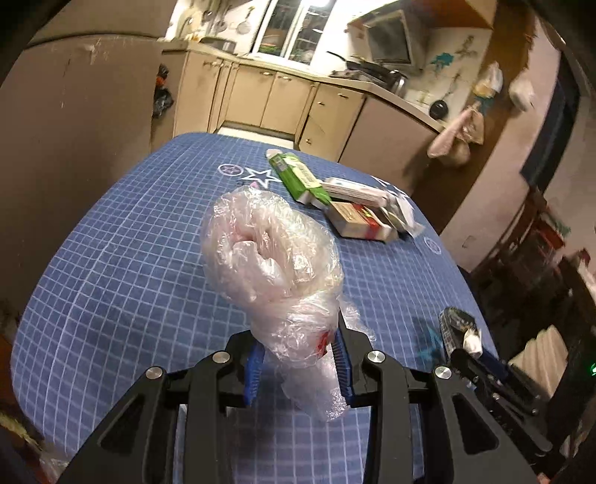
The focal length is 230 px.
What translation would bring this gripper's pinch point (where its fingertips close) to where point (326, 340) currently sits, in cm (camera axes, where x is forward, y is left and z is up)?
(-3.7, -1.3, -0.3)

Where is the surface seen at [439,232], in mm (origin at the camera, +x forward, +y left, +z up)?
(1040, -745, 106)

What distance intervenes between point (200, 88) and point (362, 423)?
1.437m

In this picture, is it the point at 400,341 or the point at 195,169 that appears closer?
the point at 400,341

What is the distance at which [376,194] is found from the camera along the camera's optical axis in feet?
1.118

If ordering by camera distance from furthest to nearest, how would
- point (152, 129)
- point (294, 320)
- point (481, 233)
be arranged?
point (481, 233), point (152, 129), point (294, 320)

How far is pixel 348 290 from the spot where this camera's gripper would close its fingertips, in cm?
12.3

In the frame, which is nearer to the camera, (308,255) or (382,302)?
(308,255)

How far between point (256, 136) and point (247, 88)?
571mm

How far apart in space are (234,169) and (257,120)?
7.379ft

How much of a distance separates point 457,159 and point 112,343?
1.221m

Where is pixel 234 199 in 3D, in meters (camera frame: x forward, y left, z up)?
(0.094, 0.027, 0.023)

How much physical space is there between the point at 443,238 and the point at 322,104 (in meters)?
1.231

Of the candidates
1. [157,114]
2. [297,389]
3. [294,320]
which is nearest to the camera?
[294,320]

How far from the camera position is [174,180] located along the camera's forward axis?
0.949 feet

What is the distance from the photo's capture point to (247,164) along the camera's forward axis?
38.5cm

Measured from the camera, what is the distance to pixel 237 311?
0.186 metres

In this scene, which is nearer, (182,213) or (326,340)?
(326,340)

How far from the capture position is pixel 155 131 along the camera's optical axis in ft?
2.652

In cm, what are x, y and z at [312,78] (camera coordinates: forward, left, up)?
(182.6, -15.1, 176.5)

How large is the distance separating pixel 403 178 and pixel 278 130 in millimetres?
1671

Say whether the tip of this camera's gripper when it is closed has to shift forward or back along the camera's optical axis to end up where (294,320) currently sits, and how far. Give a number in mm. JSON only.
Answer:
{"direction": "back", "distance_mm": 43}

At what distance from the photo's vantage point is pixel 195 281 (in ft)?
0.635

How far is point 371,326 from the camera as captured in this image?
0.216 meters

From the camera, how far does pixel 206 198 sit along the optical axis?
0.278m

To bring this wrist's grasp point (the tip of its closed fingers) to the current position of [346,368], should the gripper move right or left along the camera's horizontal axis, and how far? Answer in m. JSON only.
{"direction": "right", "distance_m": 0.018}

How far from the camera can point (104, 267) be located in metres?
0.164
